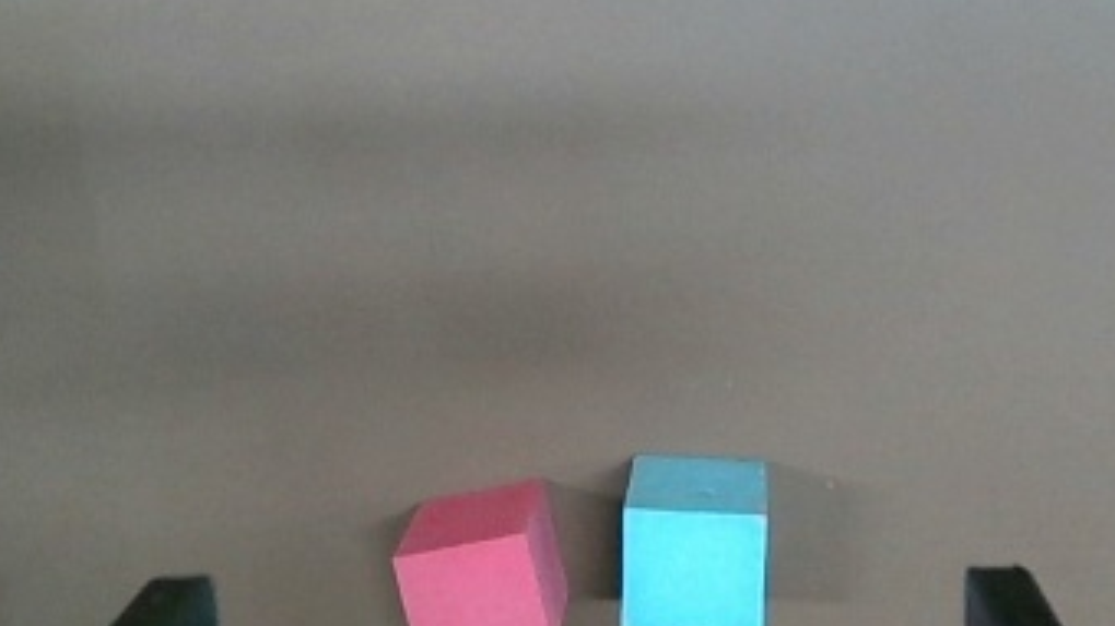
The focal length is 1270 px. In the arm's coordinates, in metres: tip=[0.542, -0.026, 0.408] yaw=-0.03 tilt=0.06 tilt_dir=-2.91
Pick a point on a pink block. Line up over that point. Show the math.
Pink block: pixel (480, 565)
Where the gripper would land: (699, 139)
Offset right in the image ≈ -0.095 m
Offset up in the image ≈ -0.177 m
Image right, in the arm's axes = (cos(yaw), sin(yaw)) = (cos(-0.03), sin(-0.03)) = (1.000, -0.030)
Image up, in the arm's axes = (-sin(yaw), cos(yaw)) = (0.030, 1.000)
Move = offset right × image right + offset up × image up = -0.095 × (1.000, -0.030) + (-0.177) × (0.030, 1.000) = (-0.100, -0.174) m
Target = tip + move = (0.542, -0.026) + (-0.100, -0.174) = (0.442, -0.200) m
Length of the move = √((-0.100)² + (-0.174)²) = 0.201 m
Lined up to begin with (within 0.02 m)? 0.201 ≥ 0.02, so no
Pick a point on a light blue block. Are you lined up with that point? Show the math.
Light blue block: pixel (696, 512)
Where the gripper would land: (699, 139)
Offset right in the image ≈ -0.001 m
Offset up in the image ≈ -0.154 m
Image right, in the arm's axes = (cos(yaw), sin(yaw)) = (cos(-0.03), sin(-0.03)) = (1.000, -0.030)
Image up, in the arm's axes = (-sin(yaw), cos(yaw)) = (0.030, 1.000)
Move = offset right × image right + offset up × image up = -0.001 × (1.000, -0.030) + (-0.154) × (0.030, 1.000) = (-0.006, -0.154) m
Target = tip + move = (0.542, -0.026) + (-0.006, -0.154) = (0.536, -0.180) m
Length of the move = √((-0.006)² + (-0.154)²) = 0.154 m
Lined up (within 0.02 m)? 0.154 ≥ 0.02, so no
